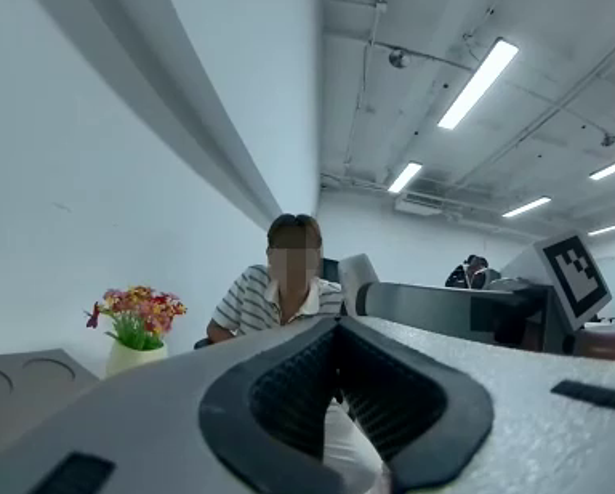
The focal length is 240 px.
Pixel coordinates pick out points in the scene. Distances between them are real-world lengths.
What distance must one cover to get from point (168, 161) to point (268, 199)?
36.77 inches

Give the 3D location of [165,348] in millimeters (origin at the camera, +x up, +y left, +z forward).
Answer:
(-227, 305, 489)

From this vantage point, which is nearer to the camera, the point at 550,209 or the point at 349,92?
the point at 349,92

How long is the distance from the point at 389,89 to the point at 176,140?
2.52 meters

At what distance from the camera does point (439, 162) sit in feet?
11.39

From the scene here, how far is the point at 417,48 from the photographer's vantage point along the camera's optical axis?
1647 mm

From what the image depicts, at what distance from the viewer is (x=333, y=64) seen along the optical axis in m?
1.98

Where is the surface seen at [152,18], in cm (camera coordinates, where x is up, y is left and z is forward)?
(47.9, 36.4, 34.4)

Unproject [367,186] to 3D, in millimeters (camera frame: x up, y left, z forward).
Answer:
(1147, -1159, 4461)

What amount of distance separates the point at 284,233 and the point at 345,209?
402.9cm

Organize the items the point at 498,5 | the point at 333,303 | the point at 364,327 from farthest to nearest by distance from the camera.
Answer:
the point at 498,5 > the point at 333,303 > the point at 364,327

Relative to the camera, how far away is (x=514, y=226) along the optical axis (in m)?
4.09

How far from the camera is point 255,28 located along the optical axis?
0.64 metres

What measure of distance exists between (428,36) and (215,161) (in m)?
2.14

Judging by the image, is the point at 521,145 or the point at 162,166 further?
the point at 521,145

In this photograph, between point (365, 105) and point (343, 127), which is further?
point (343, 127)

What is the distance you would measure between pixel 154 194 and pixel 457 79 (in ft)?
9.49

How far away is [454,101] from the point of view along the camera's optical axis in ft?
5.90

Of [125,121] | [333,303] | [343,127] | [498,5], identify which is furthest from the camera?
[343,127]

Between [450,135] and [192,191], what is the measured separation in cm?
335.4

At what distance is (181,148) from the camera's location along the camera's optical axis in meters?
0.76

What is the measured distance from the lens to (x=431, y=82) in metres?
2.01

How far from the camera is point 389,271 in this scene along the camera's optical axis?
14.795ft
